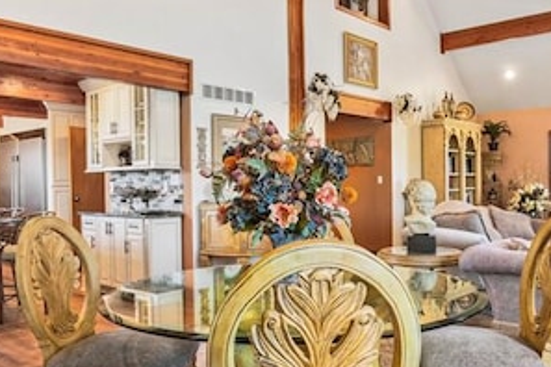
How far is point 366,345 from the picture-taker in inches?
48.0

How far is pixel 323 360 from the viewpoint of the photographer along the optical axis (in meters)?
1.21

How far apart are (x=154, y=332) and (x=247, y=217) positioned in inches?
24.4

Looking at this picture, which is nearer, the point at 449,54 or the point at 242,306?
the point at 242,306

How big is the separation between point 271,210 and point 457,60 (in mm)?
7505

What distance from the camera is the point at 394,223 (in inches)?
302

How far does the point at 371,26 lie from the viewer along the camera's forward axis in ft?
24.4

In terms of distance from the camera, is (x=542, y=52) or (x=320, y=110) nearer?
(x=320, y=110)

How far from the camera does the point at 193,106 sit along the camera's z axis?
213 inches

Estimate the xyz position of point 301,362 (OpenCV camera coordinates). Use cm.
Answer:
(6, 40, 121)

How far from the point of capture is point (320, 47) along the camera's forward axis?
6643mm

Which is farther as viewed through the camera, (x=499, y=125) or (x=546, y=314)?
(x=499, y=125)

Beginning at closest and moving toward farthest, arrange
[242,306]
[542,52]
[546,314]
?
[242,306] → [546,314] → [542,52]

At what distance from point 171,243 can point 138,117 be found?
1.28m

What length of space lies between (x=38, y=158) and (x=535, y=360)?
7.35 m

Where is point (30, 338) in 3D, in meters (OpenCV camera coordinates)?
(-1.83, 1.17, 4.14)

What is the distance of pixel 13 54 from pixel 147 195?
213 centimetres

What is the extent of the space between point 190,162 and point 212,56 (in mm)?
1090

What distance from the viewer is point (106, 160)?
5.99 meters

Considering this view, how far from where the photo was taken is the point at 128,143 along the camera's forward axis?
19.5 feet

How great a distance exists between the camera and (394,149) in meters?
7.70

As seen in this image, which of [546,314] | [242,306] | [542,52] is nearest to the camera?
[242,306]

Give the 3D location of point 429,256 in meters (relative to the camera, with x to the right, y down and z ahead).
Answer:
(1.19, 0.56, 4.09)
